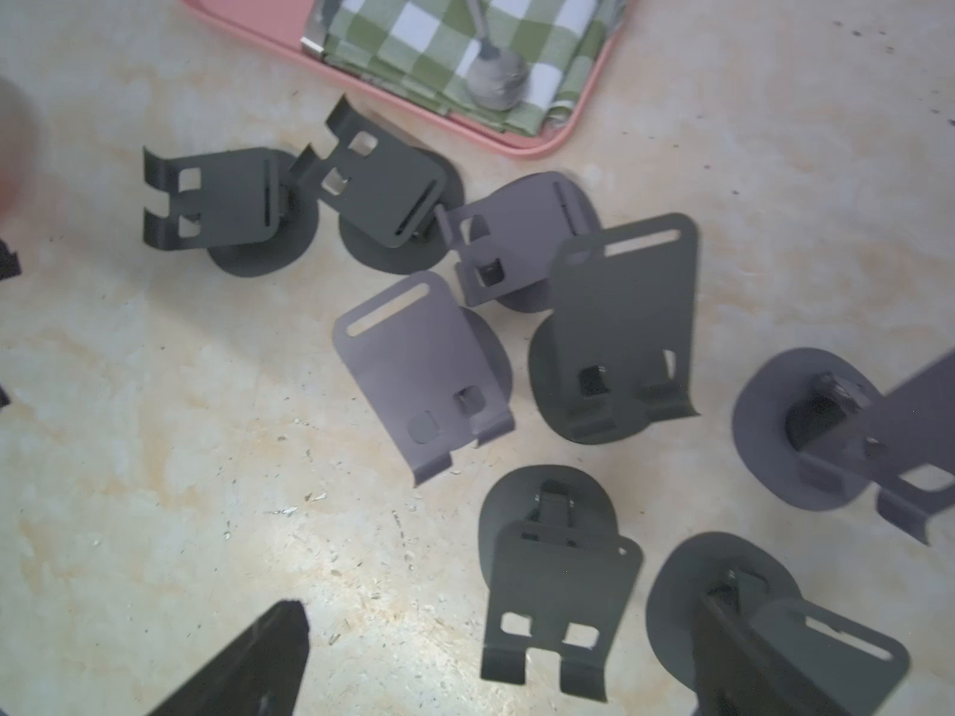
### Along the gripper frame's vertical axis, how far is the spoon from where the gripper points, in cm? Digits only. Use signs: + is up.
+13.5

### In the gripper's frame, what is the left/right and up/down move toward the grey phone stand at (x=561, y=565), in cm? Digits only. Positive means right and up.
[+2.3, -4.4]

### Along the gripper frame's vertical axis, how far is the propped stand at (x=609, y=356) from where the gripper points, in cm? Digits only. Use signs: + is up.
+1.7

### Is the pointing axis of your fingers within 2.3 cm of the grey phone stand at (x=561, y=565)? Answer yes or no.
No

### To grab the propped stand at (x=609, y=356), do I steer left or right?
right

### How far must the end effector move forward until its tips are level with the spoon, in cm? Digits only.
23.7

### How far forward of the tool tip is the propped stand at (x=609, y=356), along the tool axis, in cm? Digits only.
10.0

